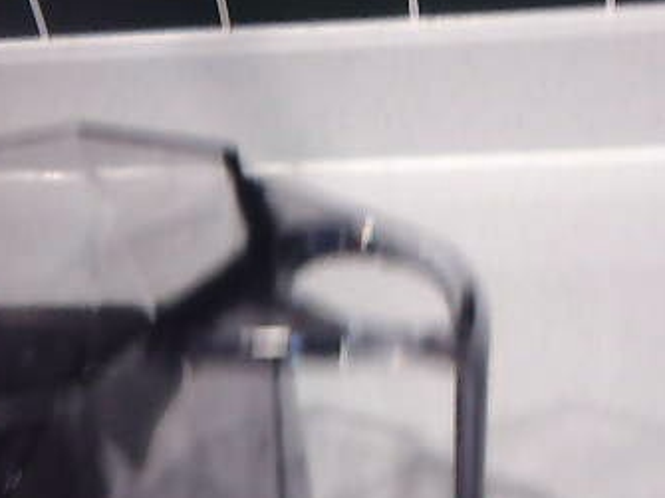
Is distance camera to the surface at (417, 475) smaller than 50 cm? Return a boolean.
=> True
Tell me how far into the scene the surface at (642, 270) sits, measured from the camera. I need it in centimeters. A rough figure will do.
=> The surface at (642, 270) lies at roughly 29 cm from the camera.
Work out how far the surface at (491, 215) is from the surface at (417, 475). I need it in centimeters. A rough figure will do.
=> The distance of the surface at (491, 215) from the surface at (417, 475) is about 14 cm.
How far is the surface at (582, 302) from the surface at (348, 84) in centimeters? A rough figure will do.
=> The distance separating the surface at (582, 302) and the surface at (348, 84) is roughly 15 cm.
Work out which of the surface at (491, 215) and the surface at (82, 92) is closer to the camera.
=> Checking the surface at (491, 215) against the surface at (82, 92), the one with less depth is the surface at (491, 215).
